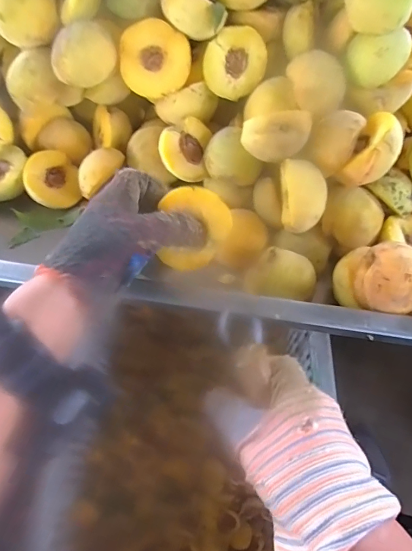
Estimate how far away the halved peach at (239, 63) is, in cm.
43.0
